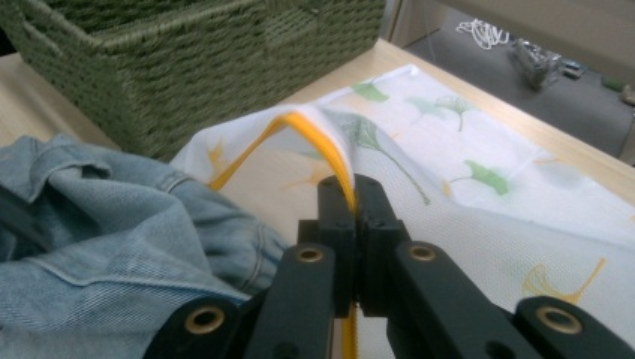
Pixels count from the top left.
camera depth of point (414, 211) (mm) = 293
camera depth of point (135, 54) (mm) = 220
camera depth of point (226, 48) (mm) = 276
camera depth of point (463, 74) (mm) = 1750
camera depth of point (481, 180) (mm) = 333
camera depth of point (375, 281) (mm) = 79
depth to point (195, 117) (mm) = 292
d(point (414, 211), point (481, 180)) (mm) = 95
